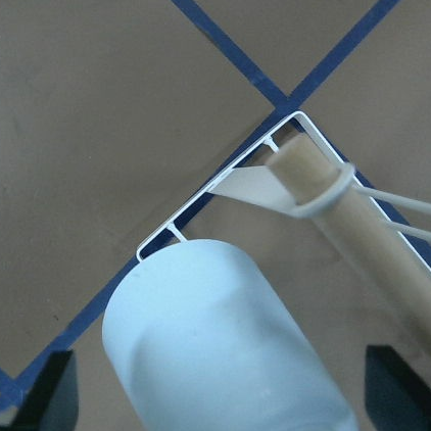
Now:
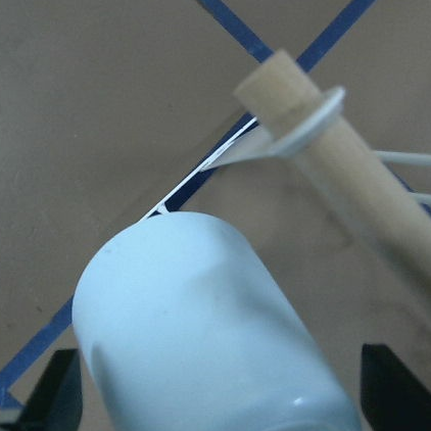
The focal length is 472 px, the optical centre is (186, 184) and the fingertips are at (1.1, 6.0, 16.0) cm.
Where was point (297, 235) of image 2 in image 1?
[293, 249]
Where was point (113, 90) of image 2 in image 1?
[126, 115]
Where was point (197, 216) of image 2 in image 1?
[214, 243]
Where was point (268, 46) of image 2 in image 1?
[268, 77]
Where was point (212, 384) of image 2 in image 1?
[238, 395]
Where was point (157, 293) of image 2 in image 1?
[185, 316]
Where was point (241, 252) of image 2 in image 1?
[254, 278]
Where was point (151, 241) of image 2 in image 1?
[176, 267]
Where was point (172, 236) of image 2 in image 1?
[194, 263]
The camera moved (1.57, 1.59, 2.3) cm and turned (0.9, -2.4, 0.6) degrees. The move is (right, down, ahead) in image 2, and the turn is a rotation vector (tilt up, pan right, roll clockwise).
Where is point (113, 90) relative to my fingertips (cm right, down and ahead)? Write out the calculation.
In image 1: (126, 115)
Lens distortion: small
Without the rotation = (126, 115) rotated by (-0.9, 2.4, -0.6) degrees = (145, 123)
Parallax in y = 123 - 90 = 33 px
Pixels from centre = 123 - 184 = -61 px
Depth = (focal length * move down - pixels from centre * move ahead) / parallax = (472 * 1.59 - (-61) * 2.3) / 33 = (750.48 - (-140.3)) / 33 = 890.78 / 33 = 27.0 cm
Right of the camera = (x - centre x) * depth / focal length = (113 - 186) * 27.0 / 472 = -4.2 cm
Down from the camera = (y - centre y) * depth / focal length = (90 - 184) * 27.0 / 472 = -5.4 cm
From the fingertips = (right, down, depth) - fingertips = (-4.2, -5.4, 27.0) - (1.1, 6.0, 16.0) = (-5.3, -11.4, 11.0) cm
If I closed now, would that point be between the fingertips? no
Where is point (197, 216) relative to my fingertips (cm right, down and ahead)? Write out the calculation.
In image 1: (214, 243)
Lens distortion: small
Without the rotation = (214, 243) rotated by (-0.9, 2.4, -0.6) degrees = (235, 250)
Parallax in x = 235 - 197 = 38 px
Pixels from centre = 235 - 186 = 49 px
Depth = (focal length * move right - pixels from centre * move ahead) / parallax = (472 * 1.57 - 49 * 2.3) / 38 = (741.04 - 112.7) / 38 = 628.34 / 38 = 16.5 cm
Right of the camera = (x - centre x) * depth / focal length = (197 - 186) * 16.5 / 472 = 0.4 cm
Down from the camera = (y - centre y) * depth / focal length = (216 - 184) * 16.5 / 472 = 1.1 cm
From the fingertips = (right, down, depth) - fingertips = (0.4, 1.1, 16.5) - (1.1, 6.0, 16.0) = (-0.7, -4.9, 0.5) cm
If I closed now, would that point be between the fingertips? no
